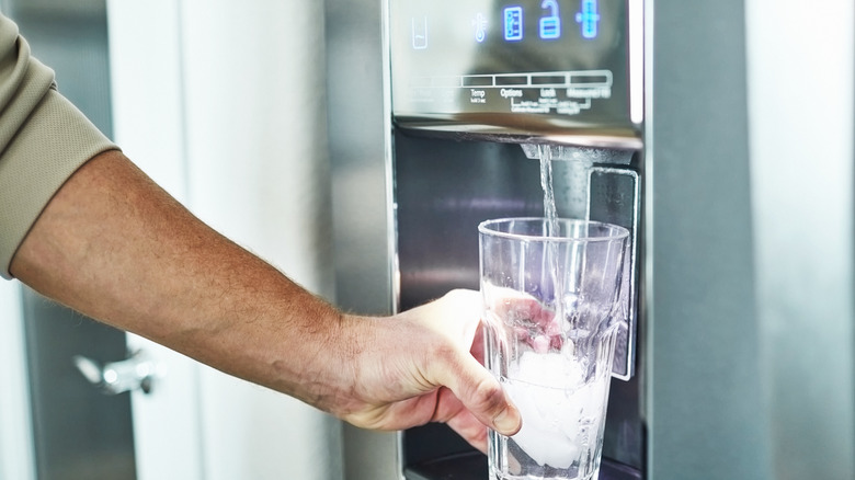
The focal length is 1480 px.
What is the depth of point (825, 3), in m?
0.956
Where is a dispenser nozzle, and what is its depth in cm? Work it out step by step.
Pixel: (579, 153)
Edges: (523, 149), (631, 158)
Apparent size = √((631 − 523)² + (158 − 149)²) = 108 px
Physical size ≈ 8.5 cm
Depth = focal length × physical size ÷ apparent size = 1480 × 8.5 ÷ 108 = 116.5 cm
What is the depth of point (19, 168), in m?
1.198
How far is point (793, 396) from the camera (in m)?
0.982
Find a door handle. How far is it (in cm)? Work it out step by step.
Pixel: (121, 373)
Edges: (77, 368), (161, 375)
Apparent size = √((161 − 77)² + (375 − 368)²) = 84 px
Physical size ≈ 8.9 cm
Depth = focal length × physical size ÷ apparent size = 1480 × 8.9 ÷ 84 = 156.8 cm
